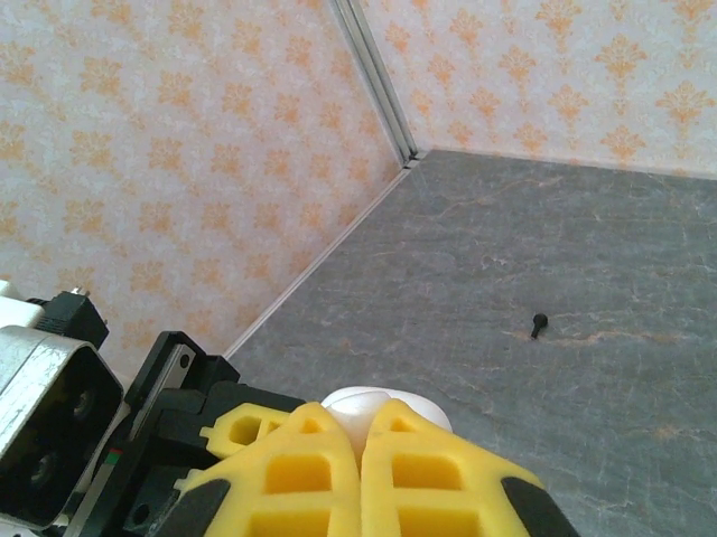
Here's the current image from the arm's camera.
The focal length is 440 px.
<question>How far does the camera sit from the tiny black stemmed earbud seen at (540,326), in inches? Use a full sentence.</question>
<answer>The camera sees the tiny black stemmed earbud seen at (540,326) at a depth of 19.9 inches.</answer>
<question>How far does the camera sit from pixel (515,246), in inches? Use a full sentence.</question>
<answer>The camera sees pixel (515,246) at a depth of 24.0 inches.</answer>
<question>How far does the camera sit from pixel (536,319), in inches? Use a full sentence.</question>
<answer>The camera sees pixel (536,319) at a depth of 20.2 inches.</answer>
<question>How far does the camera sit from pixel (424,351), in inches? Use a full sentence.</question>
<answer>The camera sees pixel (424,351) at a depth of 21.9 inches.</answer>
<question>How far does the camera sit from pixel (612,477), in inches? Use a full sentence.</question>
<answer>The camera sees pixel (612,477) at a depth of 15.0 inches.</answer>
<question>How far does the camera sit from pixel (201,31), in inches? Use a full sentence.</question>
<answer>The camera sees pixel (201,31) at a depth of 24.9 inches.</answer>
